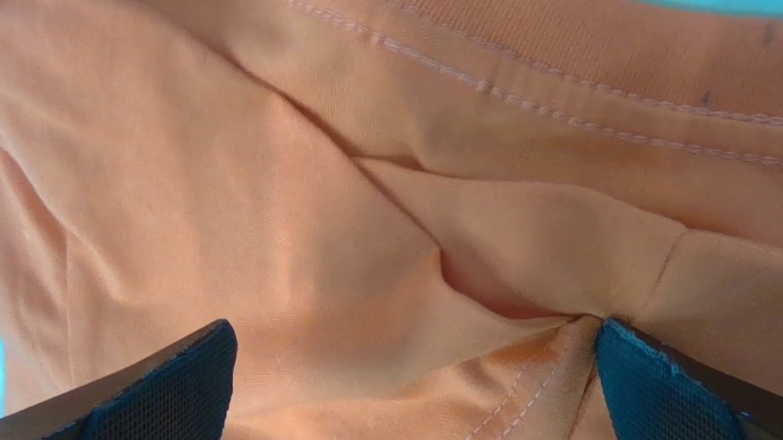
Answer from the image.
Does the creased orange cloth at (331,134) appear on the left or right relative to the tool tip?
left
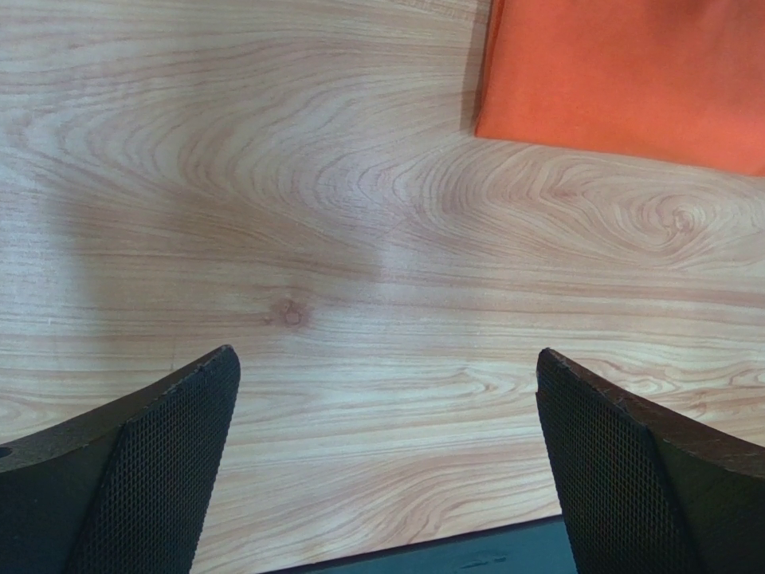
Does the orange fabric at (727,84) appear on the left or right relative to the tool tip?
right
